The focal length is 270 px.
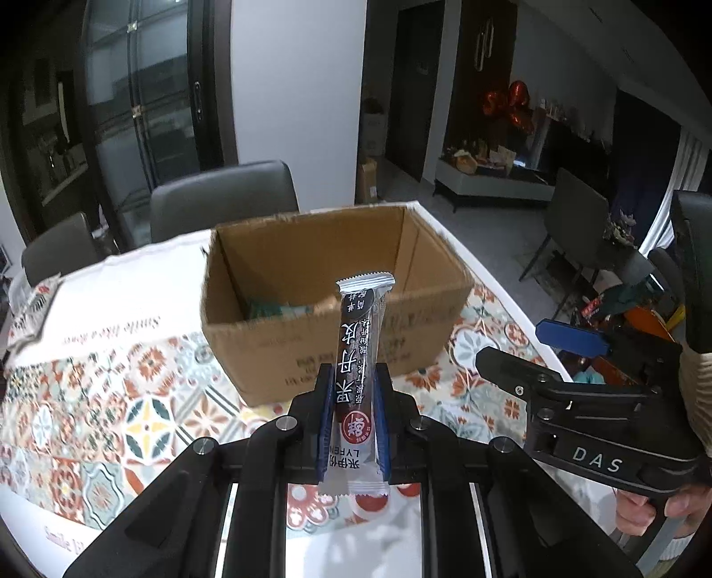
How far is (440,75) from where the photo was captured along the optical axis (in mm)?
1735

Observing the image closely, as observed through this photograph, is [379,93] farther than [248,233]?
Yes

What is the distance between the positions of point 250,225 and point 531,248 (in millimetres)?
2335

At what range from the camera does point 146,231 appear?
1228mm

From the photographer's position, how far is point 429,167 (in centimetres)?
240.1

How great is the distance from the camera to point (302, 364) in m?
0.235

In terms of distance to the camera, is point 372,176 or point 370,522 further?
point 372,176

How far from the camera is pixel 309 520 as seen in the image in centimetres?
20.3

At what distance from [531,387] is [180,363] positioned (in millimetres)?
382

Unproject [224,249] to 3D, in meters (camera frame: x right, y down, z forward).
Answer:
(-0.144, -0.060, 0.281)

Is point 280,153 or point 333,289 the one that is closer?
point 333,289

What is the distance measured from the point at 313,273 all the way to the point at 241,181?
1.251ft

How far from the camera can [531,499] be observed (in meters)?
0.042

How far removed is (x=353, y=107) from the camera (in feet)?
3.475

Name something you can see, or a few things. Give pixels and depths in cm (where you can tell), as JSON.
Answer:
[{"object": "long dark snack bar", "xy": [359, 356], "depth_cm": 10.8}, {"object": "open cardboard box", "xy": [337, 285]}, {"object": "green packet", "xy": [271, 309], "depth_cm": 34.0}]

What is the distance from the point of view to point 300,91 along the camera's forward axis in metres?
0.931

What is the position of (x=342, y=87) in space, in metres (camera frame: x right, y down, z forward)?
(-0.048, -0.982, 0.968)

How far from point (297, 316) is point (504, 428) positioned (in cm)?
28.1
